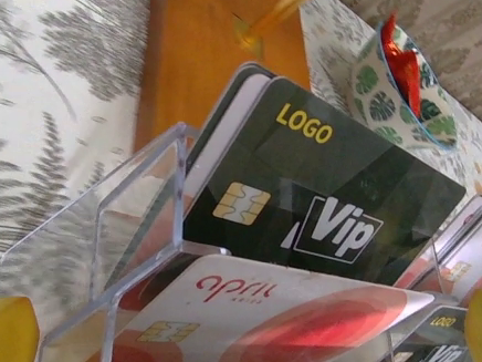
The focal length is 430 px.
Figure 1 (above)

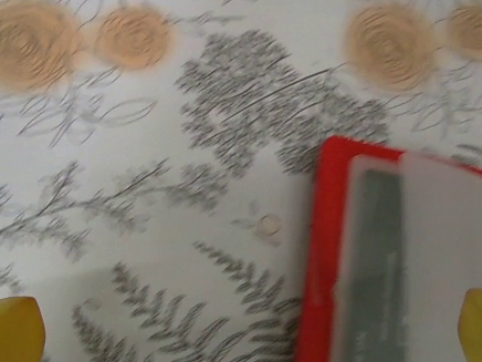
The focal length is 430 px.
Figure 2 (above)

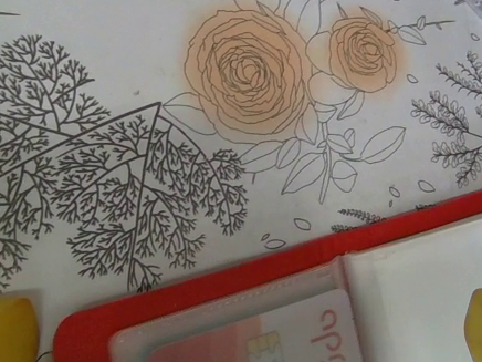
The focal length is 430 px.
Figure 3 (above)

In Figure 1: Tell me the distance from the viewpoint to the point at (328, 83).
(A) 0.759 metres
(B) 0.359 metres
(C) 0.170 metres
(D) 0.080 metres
B
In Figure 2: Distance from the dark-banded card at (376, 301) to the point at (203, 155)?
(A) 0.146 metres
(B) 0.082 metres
B
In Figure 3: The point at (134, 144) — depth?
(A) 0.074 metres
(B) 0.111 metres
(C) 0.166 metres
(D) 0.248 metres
B
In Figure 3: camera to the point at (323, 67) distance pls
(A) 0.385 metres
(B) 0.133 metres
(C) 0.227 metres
B
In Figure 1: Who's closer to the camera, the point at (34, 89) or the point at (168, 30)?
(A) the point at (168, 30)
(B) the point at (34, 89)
B
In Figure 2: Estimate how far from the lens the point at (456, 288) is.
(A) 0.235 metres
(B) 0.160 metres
B
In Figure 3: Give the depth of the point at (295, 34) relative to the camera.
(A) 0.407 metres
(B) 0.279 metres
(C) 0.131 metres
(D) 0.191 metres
C
